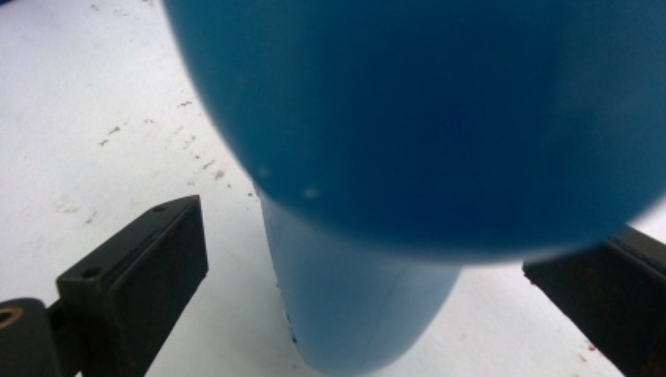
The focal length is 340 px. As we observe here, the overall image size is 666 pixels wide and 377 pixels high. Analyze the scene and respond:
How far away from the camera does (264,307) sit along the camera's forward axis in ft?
0.51

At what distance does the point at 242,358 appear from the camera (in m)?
0.14

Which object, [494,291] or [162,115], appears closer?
[494,291]

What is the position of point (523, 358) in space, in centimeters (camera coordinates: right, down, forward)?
(8.3, 7.4, 14.7)

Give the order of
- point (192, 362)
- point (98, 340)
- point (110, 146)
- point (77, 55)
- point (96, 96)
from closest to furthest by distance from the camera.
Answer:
point (98, 340), point (192, 362), point (110, 146), point (96, 96), point (77, 55)

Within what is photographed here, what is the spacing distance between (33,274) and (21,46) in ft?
0.61

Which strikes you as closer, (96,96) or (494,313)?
(494,313)

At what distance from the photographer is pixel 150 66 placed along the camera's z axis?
0.24m

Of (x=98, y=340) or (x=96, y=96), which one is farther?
(x=96, y=96)

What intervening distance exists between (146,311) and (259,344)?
0.301 feet

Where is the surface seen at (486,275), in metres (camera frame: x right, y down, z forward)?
(0.075, 0.043, 0.167)

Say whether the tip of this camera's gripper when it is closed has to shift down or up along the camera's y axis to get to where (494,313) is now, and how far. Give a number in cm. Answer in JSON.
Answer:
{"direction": "down", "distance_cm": 5.2}

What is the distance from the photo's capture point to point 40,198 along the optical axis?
7.16 inches

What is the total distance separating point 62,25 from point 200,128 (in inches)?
6.33

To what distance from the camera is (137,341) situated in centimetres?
6.5

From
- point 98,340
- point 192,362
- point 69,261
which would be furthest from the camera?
point 69,261

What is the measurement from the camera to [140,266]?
6.6 cm

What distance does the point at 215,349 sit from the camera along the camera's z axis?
0.480ft

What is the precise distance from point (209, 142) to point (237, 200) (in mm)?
46

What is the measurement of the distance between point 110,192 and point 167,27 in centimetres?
14.9

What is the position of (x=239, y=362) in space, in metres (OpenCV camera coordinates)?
(-0.039, 0.074, 0.144)

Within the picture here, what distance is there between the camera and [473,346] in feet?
0.49

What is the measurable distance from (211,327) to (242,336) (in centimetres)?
1.5

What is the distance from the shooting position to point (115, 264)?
6.2cm

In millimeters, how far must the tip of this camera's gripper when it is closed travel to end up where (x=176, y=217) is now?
56

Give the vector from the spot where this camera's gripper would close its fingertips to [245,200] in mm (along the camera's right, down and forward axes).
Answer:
(-56, 0, 73)

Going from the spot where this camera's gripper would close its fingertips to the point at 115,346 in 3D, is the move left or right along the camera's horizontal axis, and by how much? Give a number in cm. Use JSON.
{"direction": "left", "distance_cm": 4.7}
